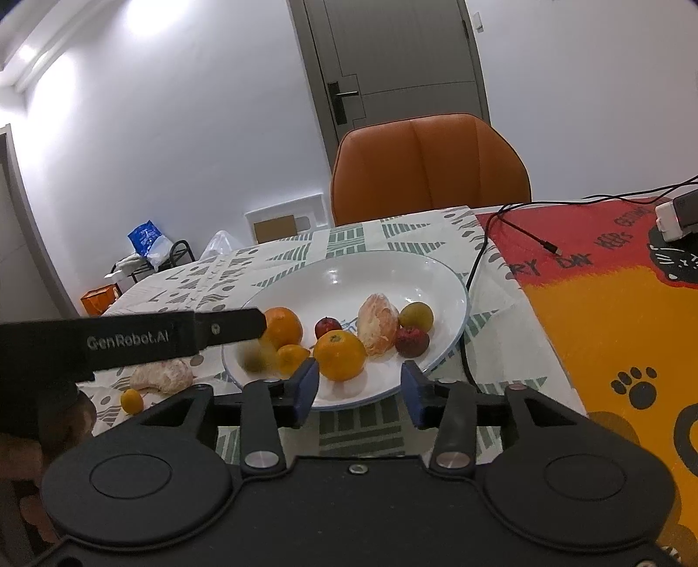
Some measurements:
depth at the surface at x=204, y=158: 1.600 m
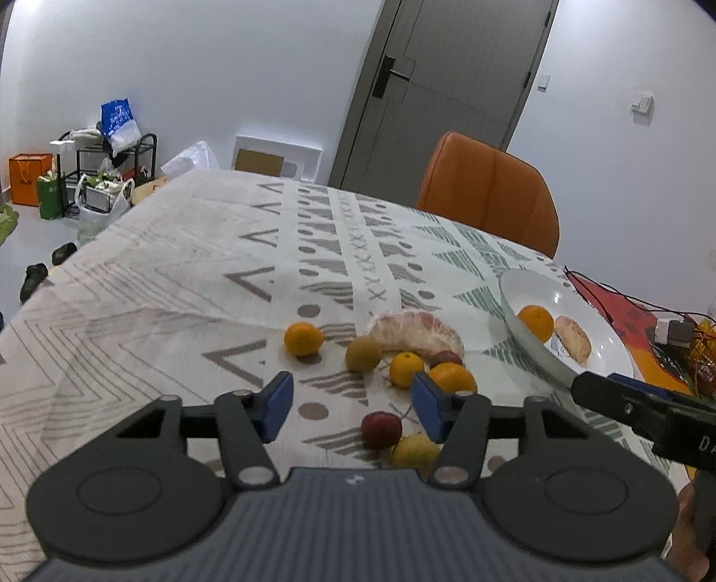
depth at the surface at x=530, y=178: 0.806 m
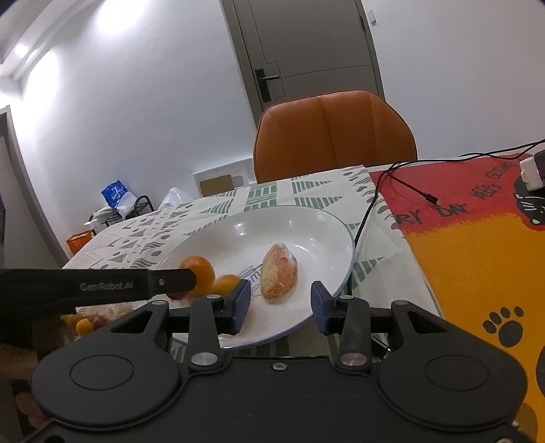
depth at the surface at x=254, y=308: 0.223 m
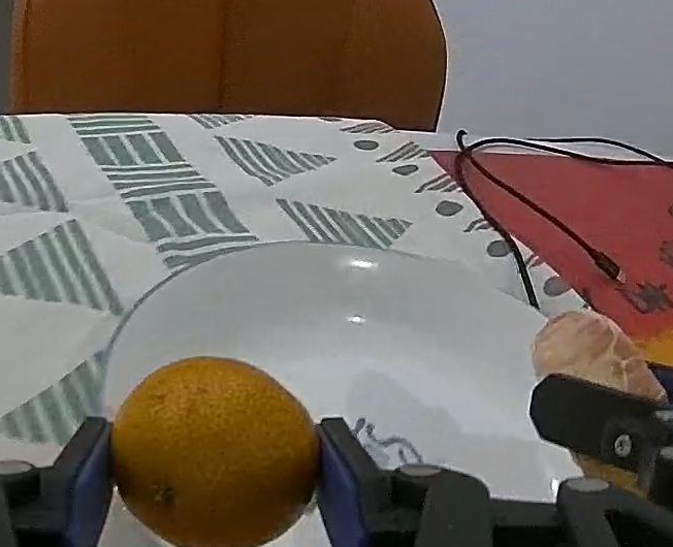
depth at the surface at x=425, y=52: 0.799 m
